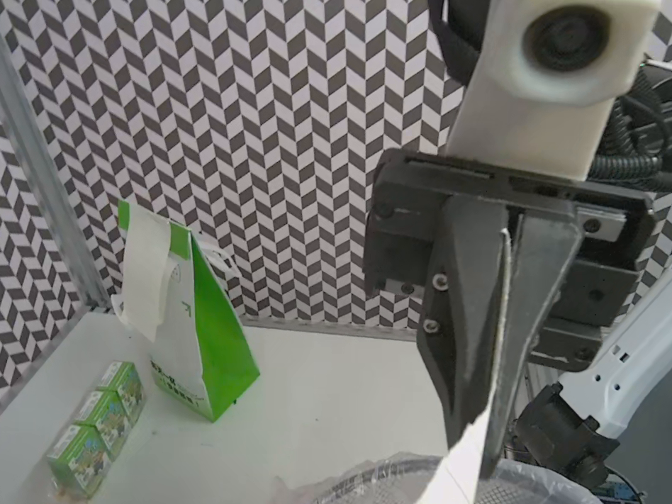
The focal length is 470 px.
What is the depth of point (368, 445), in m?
0.606
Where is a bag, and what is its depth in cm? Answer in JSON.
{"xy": [175, 306], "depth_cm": 54.6}
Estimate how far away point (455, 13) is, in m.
0.196
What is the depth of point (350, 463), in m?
0.587
